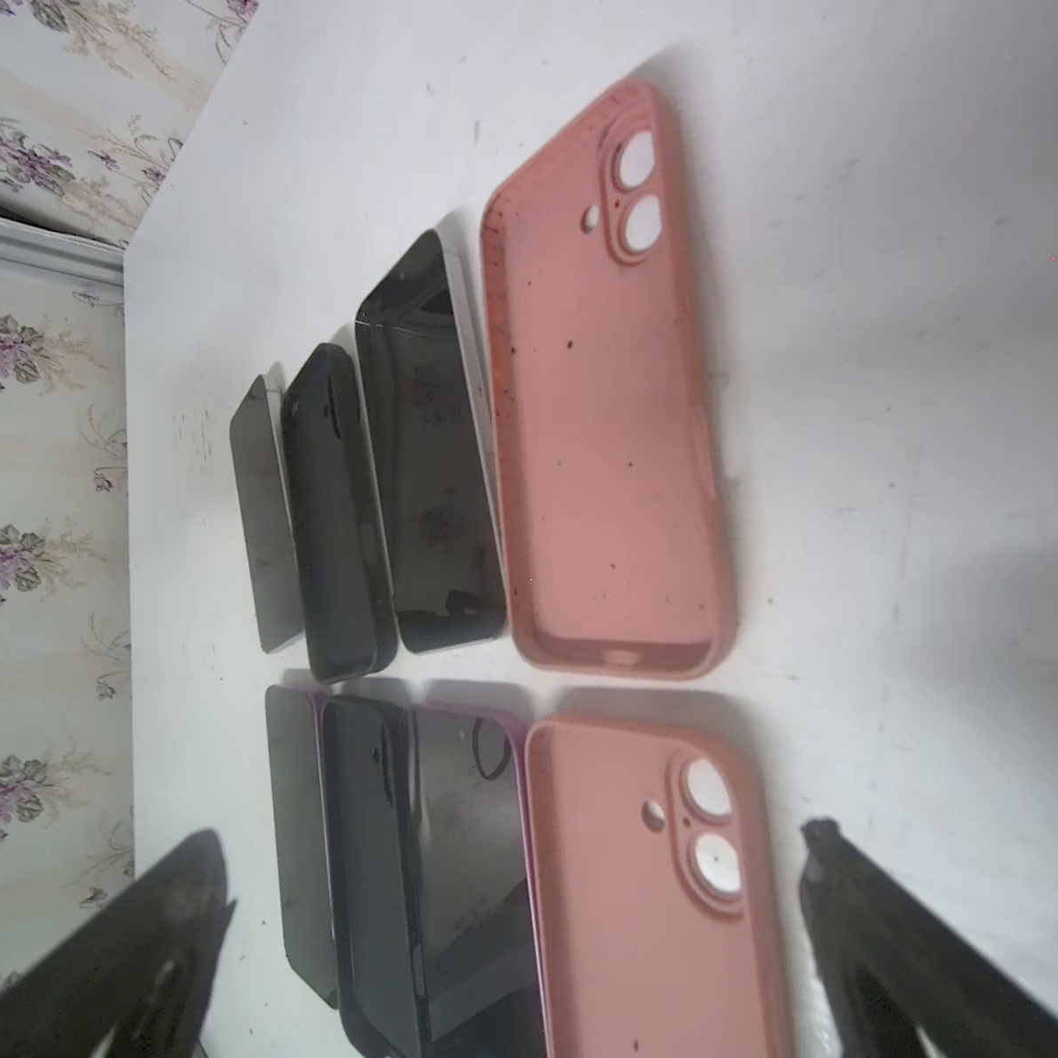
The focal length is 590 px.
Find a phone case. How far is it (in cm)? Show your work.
Position in the image: (622, 604)
Opposite edges: (565, 129), (630, 675)
Apparent size = √((630 - 565)² + (675 - 129)²) = 550 px
Physical size ≈ 15.8 cm
Depth = focal length · physical size / apparent size = 590 · 15.8 / 550 = 16.9 cm
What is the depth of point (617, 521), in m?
0.177
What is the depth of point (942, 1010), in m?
0.066
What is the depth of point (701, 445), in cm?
15.4
